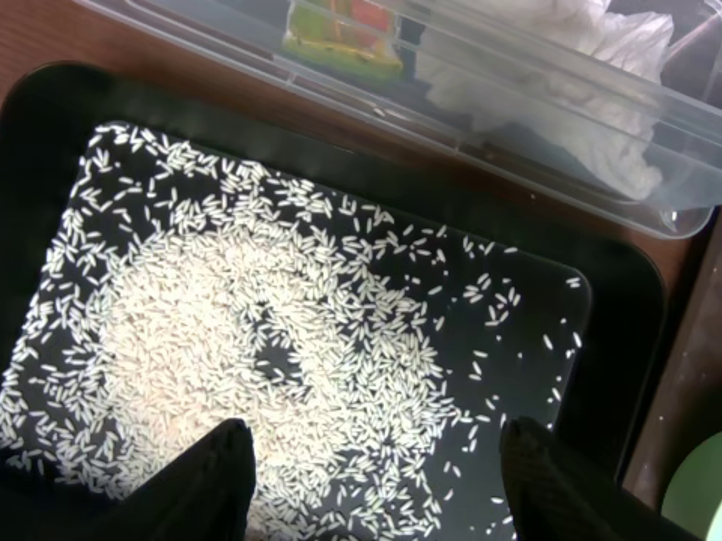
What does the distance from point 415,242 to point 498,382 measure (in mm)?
75

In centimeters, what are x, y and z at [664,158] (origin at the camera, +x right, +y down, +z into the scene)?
(13.5, -5.0, 21.3)

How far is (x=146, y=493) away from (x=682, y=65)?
0.277 metres

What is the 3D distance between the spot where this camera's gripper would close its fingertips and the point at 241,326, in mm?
140

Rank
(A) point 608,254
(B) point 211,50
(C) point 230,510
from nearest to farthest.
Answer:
1. (C) point 230,510
2. (A) point 608,254
3. (B) point 211,50

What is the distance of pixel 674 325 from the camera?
0.738 ft

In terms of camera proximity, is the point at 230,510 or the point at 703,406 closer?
the point at 230,510

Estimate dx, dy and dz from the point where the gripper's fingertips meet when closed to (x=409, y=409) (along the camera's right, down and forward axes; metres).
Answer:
(0.021, 0.030, 0.128)

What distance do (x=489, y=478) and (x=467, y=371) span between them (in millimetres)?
50

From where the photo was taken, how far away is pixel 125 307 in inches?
8.81

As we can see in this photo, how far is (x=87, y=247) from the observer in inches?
8.85

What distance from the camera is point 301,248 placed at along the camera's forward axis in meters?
0.225

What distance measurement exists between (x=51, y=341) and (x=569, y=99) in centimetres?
24.8

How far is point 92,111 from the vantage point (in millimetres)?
222

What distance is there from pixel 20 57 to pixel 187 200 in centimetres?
10.5

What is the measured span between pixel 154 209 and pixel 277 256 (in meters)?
0.060

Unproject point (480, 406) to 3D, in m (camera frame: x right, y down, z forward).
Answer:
(0.055, 0.063, 0.223)

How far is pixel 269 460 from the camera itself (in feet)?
0.729

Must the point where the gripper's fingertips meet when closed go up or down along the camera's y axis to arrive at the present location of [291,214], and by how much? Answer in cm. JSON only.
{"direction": "up", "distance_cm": 6.0}

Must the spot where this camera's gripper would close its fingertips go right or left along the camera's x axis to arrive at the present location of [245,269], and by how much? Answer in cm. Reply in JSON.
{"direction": "left", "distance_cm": 5.4}

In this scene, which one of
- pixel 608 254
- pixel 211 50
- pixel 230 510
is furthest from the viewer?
pixel 211 50

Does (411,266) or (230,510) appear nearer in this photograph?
(230,510)

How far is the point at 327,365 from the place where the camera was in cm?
22.3

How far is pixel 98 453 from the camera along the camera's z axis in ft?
0.728

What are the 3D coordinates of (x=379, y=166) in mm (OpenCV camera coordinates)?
(8, -46, 215)

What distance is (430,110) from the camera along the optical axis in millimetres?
219
